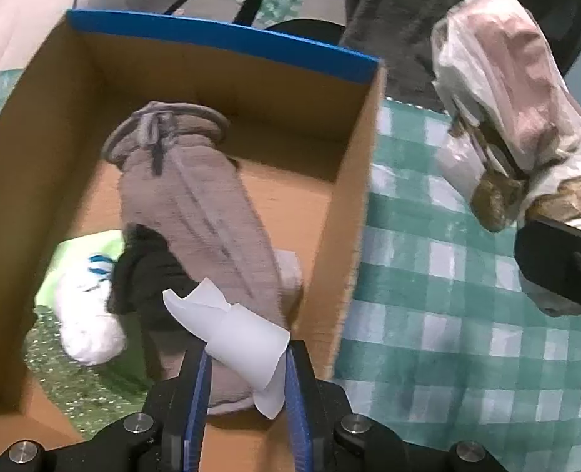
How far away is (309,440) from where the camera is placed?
74mm

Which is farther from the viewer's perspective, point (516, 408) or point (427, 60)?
point (427, 60)

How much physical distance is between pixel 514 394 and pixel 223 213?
287 millimetres

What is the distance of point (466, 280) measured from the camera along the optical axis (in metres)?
0.296

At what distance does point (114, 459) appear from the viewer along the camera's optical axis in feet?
0.198

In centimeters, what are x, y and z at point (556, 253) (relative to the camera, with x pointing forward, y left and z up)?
(8.5, -7.2, -0.4)

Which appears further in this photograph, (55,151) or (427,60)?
(427,60)

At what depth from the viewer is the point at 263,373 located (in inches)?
4.17

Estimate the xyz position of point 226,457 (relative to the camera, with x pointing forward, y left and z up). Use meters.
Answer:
(0.241, 0.043, -0.160)

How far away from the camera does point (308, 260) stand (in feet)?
0.936

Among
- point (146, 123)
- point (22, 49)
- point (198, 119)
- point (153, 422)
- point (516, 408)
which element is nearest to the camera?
point (153, 422)

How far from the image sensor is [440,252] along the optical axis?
30.0 centimetres

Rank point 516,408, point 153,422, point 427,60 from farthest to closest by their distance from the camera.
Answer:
point 427,60 → point 516,408 → point 153,422

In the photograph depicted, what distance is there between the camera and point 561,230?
3.24 inches

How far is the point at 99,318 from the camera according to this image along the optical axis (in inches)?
7.45

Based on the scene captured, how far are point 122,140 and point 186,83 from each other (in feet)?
0.230

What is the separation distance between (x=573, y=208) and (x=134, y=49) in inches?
10.83

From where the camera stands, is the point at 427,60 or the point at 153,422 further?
the point at 427,60

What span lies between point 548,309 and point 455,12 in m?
0.093

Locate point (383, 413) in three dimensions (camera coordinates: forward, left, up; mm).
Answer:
(262, -73, -132)

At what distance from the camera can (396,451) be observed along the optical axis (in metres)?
0.068

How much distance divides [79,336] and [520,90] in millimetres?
224

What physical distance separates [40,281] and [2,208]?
0.246 ft
